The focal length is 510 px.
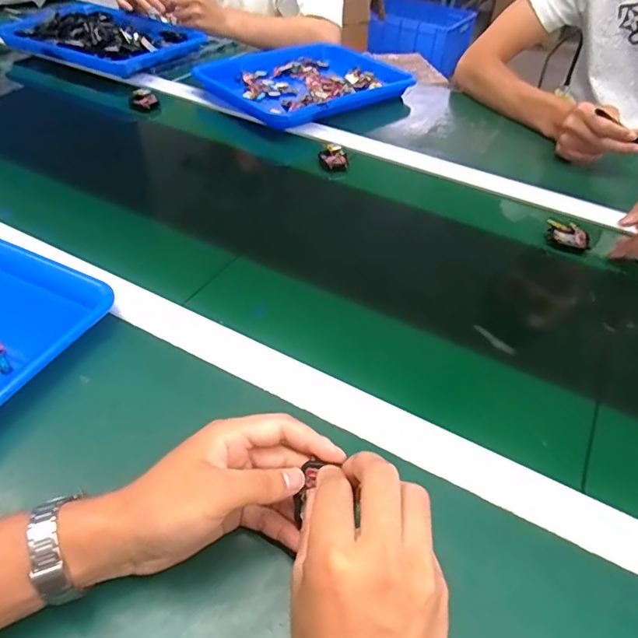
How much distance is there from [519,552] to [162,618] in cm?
23.3

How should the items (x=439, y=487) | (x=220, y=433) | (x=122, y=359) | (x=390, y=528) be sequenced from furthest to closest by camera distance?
(x=122, y=359)
(x=439, y=487)
(x=220, y=433)
(x=390, y=528)

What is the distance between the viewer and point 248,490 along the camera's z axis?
28.6cm

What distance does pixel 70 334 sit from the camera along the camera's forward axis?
418 mm

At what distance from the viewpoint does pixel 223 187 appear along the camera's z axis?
142.4cm

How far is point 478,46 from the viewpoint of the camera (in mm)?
870

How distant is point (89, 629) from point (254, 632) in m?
0.09

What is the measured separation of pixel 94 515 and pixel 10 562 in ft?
0.15

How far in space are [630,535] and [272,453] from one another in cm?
25.2

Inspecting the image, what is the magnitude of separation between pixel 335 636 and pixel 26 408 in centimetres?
30.3

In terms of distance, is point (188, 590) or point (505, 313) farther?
point (505, 313)

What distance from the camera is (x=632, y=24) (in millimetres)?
806

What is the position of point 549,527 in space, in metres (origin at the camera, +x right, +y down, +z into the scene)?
(0.160, 0.144, 0.352)

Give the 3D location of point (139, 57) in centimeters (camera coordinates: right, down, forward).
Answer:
(-29.3, -42.8, 82.8)

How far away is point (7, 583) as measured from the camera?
26.6 cm

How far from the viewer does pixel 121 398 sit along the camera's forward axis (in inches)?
16.19

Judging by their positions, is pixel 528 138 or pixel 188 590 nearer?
pixel 188 590

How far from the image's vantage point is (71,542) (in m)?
0.27

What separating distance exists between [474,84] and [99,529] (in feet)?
2.90

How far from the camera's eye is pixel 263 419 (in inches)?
12.51

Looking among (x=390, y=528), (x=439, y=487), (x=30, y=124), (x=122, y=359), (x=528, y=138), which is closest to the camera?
(x=390, y=528)

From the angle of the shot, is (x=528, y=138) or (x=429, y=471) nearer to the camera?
(x=429, y=471)

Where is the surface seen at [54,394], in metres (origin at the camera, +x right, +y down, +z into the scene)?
(-0.213, 0.060, 0.407)
